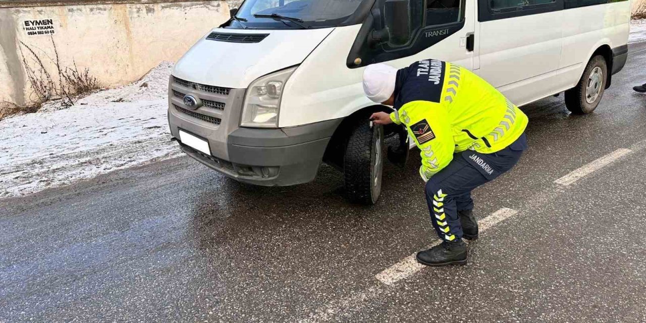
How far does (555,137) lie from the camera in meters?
5.23

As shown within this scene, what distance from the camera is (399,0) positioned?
3314mm

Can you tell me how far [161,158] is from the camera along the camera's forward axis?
5172 mm

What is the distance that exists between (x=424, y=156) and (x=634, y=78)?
7.38 meters

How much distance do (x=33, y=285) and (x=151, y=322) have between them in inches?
39.0

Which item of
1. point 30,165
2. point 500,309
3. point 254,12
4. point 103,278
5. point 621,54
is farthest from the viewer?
point 621,54

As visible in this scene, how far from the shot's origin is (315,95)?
10.6 ft

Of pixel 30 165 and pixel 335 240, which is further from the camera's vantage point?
pixel 30 165

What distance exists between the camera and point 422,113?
248 centimetres

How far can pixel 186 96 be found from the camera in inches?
139

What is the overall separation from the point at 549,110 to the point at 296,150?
15.5 ft

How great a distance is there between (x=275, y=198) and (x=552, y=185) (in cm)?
245

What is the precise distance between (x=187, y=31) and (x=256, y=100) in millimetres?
7822

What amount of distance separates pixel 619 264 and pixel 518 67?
8.44ft

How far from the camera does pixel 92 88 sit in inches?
359

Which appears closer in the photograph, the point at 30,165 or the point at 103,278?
the point at 103,278

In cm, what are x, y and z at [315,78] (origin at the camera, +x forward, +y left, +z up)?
(321, 5, 59)

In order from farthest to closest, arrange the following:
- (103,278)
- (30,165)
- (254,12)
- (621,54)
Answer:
1. (621,54)
2. (30,165)
3. (254,12)
4. (103,278)

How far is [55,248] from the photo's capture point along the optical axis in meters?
3.33

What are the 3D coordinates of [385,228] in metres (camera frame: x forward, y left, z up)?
(3.39, -0.47, -0.51)

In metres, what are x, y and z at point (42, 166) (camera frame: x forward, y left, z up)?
(5.07, 3.16, -0.06)

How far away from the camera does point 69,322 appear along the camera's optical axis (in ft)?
8.31

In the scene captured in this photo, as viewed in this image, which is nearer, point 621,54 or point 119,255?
point 119,255
